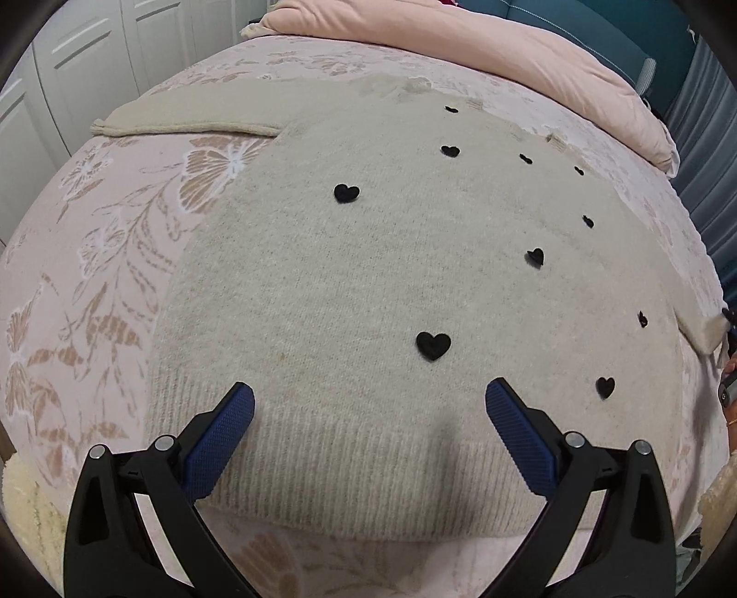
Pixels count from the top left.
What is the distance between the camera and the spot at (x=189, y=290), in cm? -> Approximately 15.1 centimeters.
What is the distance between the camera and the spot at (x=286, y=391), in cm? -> Approximately 13.6 centimeters.
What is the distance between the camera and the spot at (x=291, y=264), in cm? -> Approximately 17.2 centimeters.
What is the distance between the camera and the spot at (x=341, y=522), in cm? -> Approximately 10.8 centimeters.
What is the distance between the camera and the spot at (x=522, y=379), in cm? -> Approximately 15.3 centimeters.
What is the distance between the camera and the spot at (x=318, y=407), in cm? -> Approximately 13.6 centimeters.
